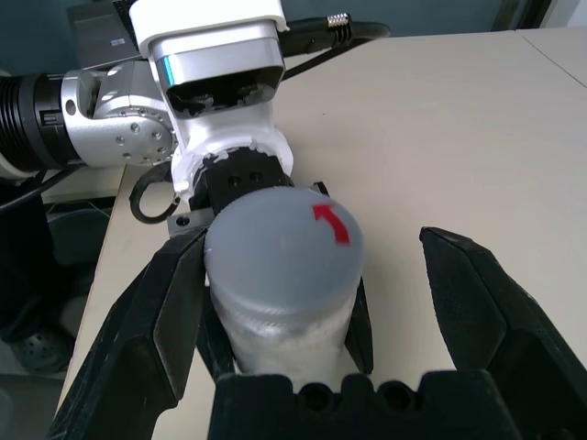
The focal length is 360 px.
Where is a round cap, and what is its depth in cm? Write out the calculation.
Position in the image: (284, 247)
Edge pixels: (204, 254), (362, 254)
Apparent size = 362 - 204 = 158 px
True size: about 4.8 cm
Distance = focal length * true size / apparent size = 360 * 4.8 / 158 = 10.9 cm
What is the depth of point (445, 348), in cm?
25.2
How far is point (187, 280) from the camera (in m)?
0.104
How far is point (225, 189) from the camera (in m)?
0.162
